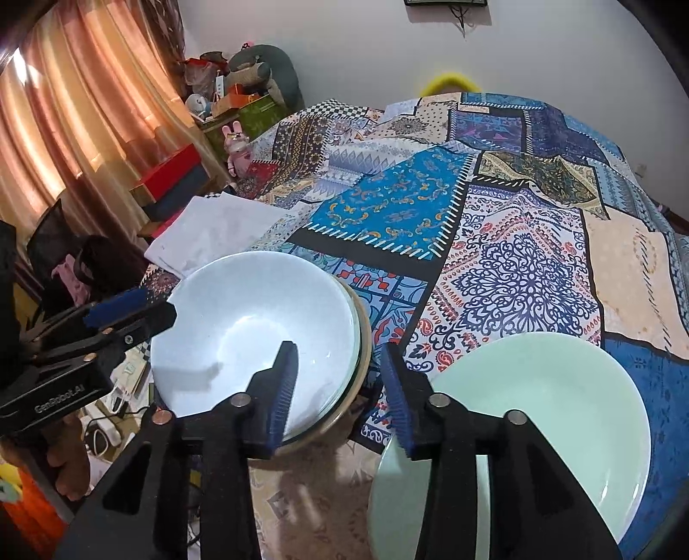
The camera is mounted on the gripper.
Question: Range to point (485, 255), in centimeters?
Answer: The depth is 22.6 cm.

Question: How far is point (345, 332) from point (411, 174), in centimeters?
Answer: 28.7 cm or so.

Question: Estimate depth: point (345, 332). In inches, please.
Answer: Point (345, 332) sits about 6.3 in away.

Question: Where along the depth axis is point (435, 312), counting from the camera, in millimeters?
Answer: 208 mm or so.

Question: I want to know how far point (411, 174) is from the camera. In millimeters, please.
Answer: Approximately 351 mm.

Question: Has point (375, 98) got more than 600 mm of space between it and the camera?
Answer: Yes

